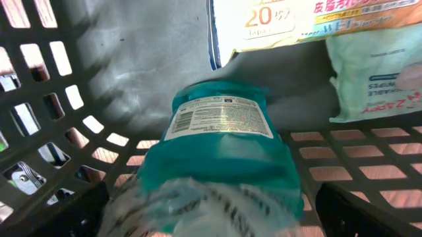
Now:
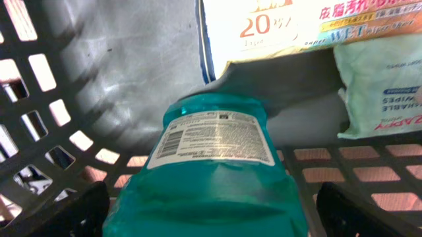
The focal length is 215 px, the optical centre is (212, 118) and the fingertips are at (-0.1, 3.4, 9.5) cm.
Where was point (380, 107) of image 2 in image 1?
[366, 92]
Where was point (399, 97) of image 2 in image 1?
[382, 83]
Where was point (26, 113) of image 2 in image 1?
[47, 95]
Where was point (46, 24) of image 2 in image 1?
[65, 14]
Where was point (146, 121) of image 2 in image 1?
[153, 108]
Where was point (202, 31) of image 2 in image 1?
[211, 22]
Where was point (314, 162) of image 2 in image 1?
[308, 142]
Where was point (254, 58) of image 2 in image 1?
[256, 47]
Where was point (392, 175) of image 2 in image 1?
[377, 152]
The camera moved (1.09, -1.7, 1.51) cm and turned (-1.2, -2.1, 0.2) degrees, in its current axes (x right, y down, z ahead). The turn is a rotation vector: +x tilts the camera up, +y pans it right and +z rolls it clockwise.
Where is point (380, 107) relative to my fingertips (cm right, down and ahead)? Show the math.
Match in image 1: (366, 92)
Lens distortion: small
With the camera's turn undone = (366, 92) rotated by (1.2, 2.1, -0.2) degrees = (379, 86)
Shift in y = 86 - 107 = -21 px
Pixels from centre = 86 - 118 = -32 px
Depth = (focal length * move down - pixels from centre * move ahead) / shift = (215 * (-1.7) - (-32) * 1.51) / (-21) = (-365.5 - (-48.32)) / (-21) = -317.18 / (-21) = 15.1 cm
Right of the camera = (x - centre x) * depth / focal length = (380 - 212) * 15.1 / 215 = 11.8 cm
Down from the camera = (y - centre y) * depth / focal length = (107 - 118) * 15.1 / 215 = -0.8 cm
Offset = (right, down, depth) - fingertips = (11.8, -0.8, 15.1) - (-0.1, 3.4, 9.5) = (11.9, -4.2, 5.6) cm
Between the fingers? no
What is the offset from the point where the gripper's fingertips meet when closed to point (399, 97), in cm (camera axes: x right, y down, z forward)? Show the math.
Match in image 1: (382, 83)
Lens distortion: small
With the camera's turn undone = (382, 83) rotated by (1.2, 2.1, -0.2) degrees = (396, 77)
Shift in y = 77 - 97 = -20 px
Pixels from centre = 77 - 118 = -41 px
Depth = (focal length * move down - pixels from centre * move ahead) / shift = (215 * (-1.7) - (-41) * 1.51) / (-20) = (-365.5 - (-61.91)) / (-20) = -303.59 / (-20) = 15.2 cm
Right of the camera ≈ 13.4 cm
Down from the camera ≈ -1.6 cm
Offset = (right, down, depth) - fingertips = (13.4, -1.6, 15.2) - (-0.1, 3.4, 9.5) = (13.5, -5.0, 5.7) cm
Between the fingers? no
